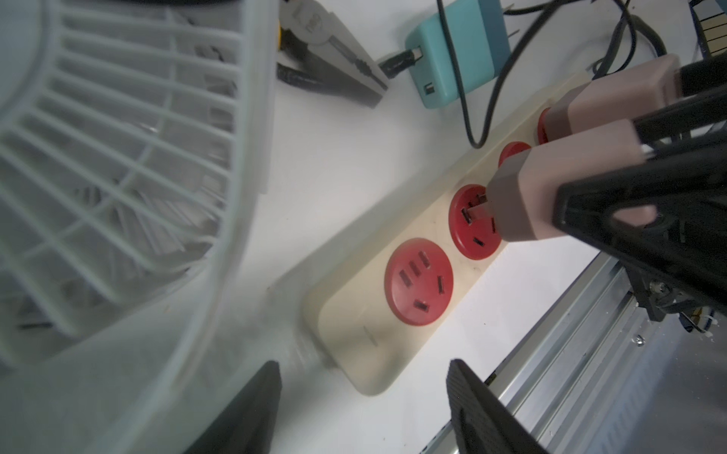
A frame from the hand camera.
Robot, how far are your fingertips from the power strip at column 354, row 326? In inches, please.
0.6

